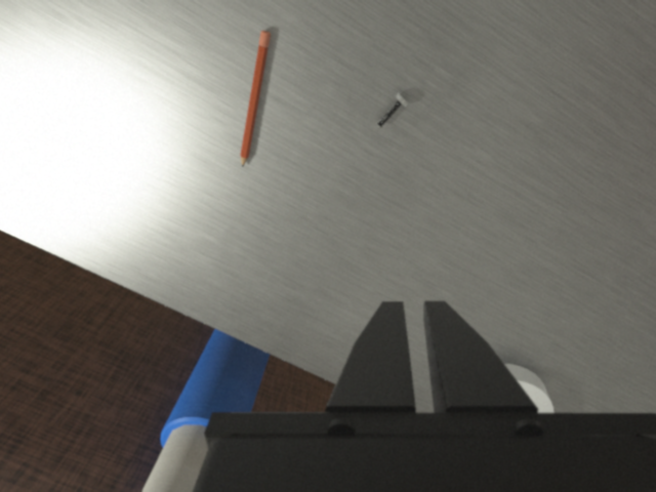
Q1. What depth would a depth sensor at the camera report for the pencil at [254, 94]?
A) 21 cm
B) 38 cm
A1. B) 38 cm

Q2. Please tell me the depth of the point at [59, 8] as seen from the camera.
A) 138 cm
B) 20 cm
C) 72 cm
D) 38 cm
A2. D) 38 cm

Q3. Say the depth of the bolt at [394, 109].
A) 21 cm
B) 37 cm
C) 66 cm
D) 116 cm
A3. B) 37 cm

Q4. Give me the range from the camera to the point at [65, 474].
A) 55 cm
B) 78 cm
A4. A) 55 cm

Q5. What's the spatial distance between the pencil at [254, 94] and the bolt at [394, 109]?
A) 23 cm
B) 11 cm
C) 6 cm
D) 46 cm
A5. B) 11 cm

